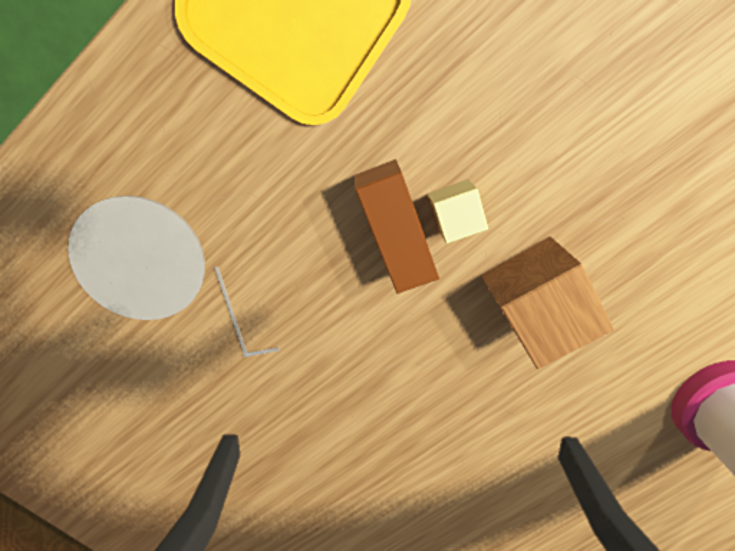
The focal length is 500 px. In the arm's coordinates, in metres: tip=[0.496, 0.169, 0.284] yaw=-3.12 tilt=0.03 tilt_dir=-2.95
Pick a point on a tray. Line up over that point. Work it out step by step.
Tray: at (295, 46)
Going straight down, the gripper lands at: (372, 221)
Offset right in the picture ≈ -0.053 m
Offset up in the picture ≈ 0.124 m
Picture right, in the arm's axes = (cos(yaw), sin(yaw)) = (cos(-3.12), sin(-3.12)) = (-1.000, -0.022)
Picture up, in the arm's axes = (-sin(yaw), cos(yaw)) = (0.022, -1.000)
Move = offset right * picture right + offset up * picture up = -0.053 * (-1.000, -0.022) + 0.124 * (0.022, -1.000) = (0.056, -0.123) m
New position = tip + move = (0.496, 0.169) + (0.056, -0.123) = (0.552, 0.046) m
Distance to move = sqrt(0.056^2 + (-0.123)^2) = 0.135 m
Lined up before moving (within 0.02 m)? 0.135 >= 0.02, so no
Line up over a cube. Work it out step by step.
Cube: at (458, 211)
Going straight down, the gripper lands at: (372, 221)
Offset right in the picture ≈ 0.059 m
Offset up in the picture ≈ 0.017 m
Picture right, in the arm's axes = (cos(yaw), sin(yaw)) = (cos(-3.12), sin(-3.12)) = (-1.000, -0.022)
Picture up, in the arm's axes = (-sin(yaw), cos(yaw)) = (0.022, -1.000)
Move = offset right * picture right + offset up * picture up = 0.059 * (-1.000, -0.022) + 0.017 * (0.022, -1.000) = (-0.059, -0.018) m
New position = tip + move = (0.496, 0.169) + (-0.059, -0.018) = (0.437, 0.151) m
Distance to move = sqrt((-0.059)^2 + (-0.018)^2) = 0.062 m
Lined up before moving (within 0.02 m)? 0.062 >= 0.02, so no
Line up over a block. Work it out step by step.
Block: at (395, 225)
Going straight down, the gripper lands at: (372, 221)
Offset right in the picture ≈ 0.013 m
Offset up in the picture ≈ 0.012 m
Picture right, in the arm's axes = (cos(yaw), sin(yaw)) = (cos(-3.12), sin(-3.12)) = (-1.000, -0.022)
Picture up, in the arm's axes = (-sin(yaw), cos(yaw)) = (0.022, -1.000)
Move = offset right * picture right + offset up * picture up = 0.013 * (-1.000, -0.022) + 0.012 * (0.022, -1.000) = (-0.013, -0.012) m
New position = tip + move = (0.496, 0.169) + (-0.013, -0.012) = (0.483, 0.157) m
Distance to move = sqrt((-0.013)^2 + (-0.012)^2) = 0.018 m
Lined up before moving (within 0.02 m)? 0.018 < 0.02, so yes
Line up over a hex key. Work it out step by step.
Hex key: at (234, 320)
Going straight down, the gripper lands at: (372, 221)
Offset right in the picture ≈ -0.115 m
Offset up in the picture ≈ -0.085 m
Picture right, in the arm's axes = (cos(yaw), sin(yaw)) = (cos(-3.12), sin(-3.12)) = (-1.000, -0.022)
Picture up, in the arm's axes = (-sin(yaw), cos(yaw)) = (0.022, -1.000)
Move = offset right * picture right + offset up * picture up = -0.115 * (-1.000, -0.022) + (-0.085) * (0.022, -1.000) = (0.113, 0.088) m
New position = tip + move = (0.496, 0.169) + (0.113, 0.088) = (0.609, 0.257) m
Distance to move = sqrt(0.113^2 + 0.088^2) = 0.143 m
Lined up before moving (within 0.02 m)? 0.143 >= 0.02, so no
